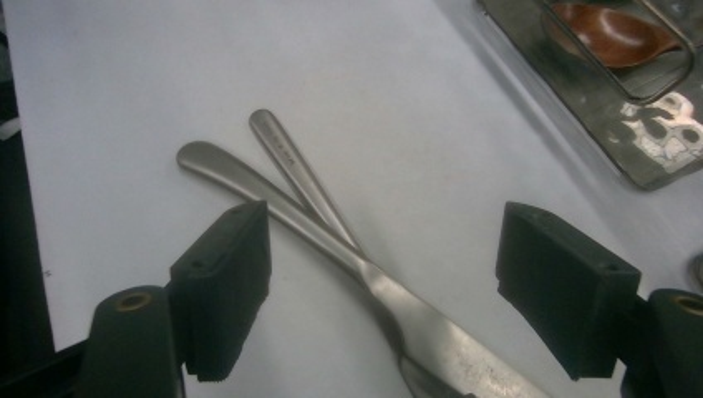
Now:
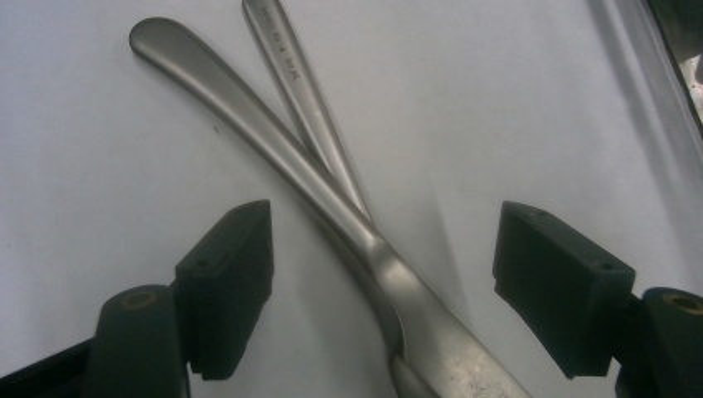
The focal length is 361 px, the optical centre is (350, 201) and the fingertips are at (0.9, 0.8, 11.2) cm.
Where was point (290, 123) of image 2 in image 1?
[293, 194]
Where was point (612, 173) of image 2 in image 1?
[543, 188]
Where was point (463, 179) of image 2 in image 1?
[428, 213]
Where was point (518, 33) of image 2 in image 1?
[446, 105]
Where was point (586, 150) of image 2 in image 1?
[518, 175]
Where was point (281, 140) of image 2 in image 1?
[287, 205]
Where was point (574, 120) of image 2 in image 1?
[503, 155]
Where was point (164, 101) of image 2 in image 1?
[202, 195]
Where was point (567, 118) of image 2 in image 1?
[498, 155]
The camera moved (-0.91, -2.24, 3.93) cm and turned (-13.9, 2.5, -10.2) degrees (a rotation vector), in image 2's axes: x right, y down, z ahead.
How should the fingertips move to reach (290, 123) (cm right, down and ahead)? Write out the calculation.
In image 1: (293, 194)
Lens distortion: small
With the camera's turn undone = (293, 194) rotated by (13.9, -2.5, 10.2) degrees = (285, 92)
Shift in y = 92 - 123 = -31 px
Pixels from centre = 92 - 201 = -109 px
Depth = (focal length * move down - pixels from centre * move ahead) / shift = (361 * (-2.24) - (-109) * 3.93) / (-31) = (-808.64 - (-428.37)) / (-31) = -380.27 / (-31) = 12.3 cm
Right of the camera = (x - centre x) * depth / focal length = (290 - 350) * 12.3 / 361 = -2.0 cm
Down from the camera = (y - centre y) * depth / focal length = (123 - 201) * 12.3 / 361 = -2.7 cm
From the fingertips = (right, down, depth) - fingertips = (-2.0, -2.7, 12.3) - (0.9, 0.8, 11.2) = (-2.9, -3.5, 1.1) cm
Between the fingers? no
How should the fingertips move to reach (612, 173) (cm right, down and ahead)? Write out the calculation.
In image 1: (543, 188)
Lens distortion: small
With the camera's turn undone = (543, 188) rotated by (13.9, -2.5, 10.2) degrees = (535, 133)
Shift in x = 535 - 612 = -77 px
Pixels from centre = 535 - 350 = 185 px
Depth = (focal length * move right - pixels from centre * move ahead) / shift = (361 * (-0.91) - 185 * 3.93) / (-77) = (-328.51 - 727.05) / (-77) = -1055.56 / (-77) = 13.7 cm
Right of the camera = (x - centre x) * depth / focal length = (612 - 350) * 13.7 / 361 = 9.9 cm
Down from the camera = (y - centre y) * depth / focal length = (173 - 201) * 13.7 / 361 = -1.1 cm
From the fingertips = (right, down, depth) - fingertips = (9.9, -1.1, 13.7) - (0.9, 0.8, 11.2) = (9.0, -1.9, 2.5) cm
Between the fingers? no
